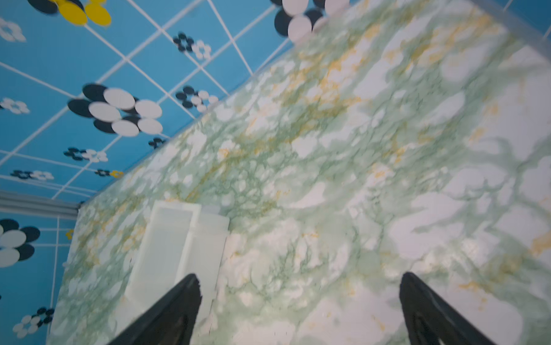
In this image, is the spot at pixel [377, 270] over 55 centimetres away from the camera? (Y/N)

N

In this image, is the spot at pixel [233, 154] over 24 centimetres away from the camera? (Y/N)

Y

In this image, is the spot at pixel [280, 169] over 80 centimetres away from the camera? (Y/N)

N

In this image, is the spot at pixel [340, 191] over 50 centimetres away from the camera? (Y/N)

N

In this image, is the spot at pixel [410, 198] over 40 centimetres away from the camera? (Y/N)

N

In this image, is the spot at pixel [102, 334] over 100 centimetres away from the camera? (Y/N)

N

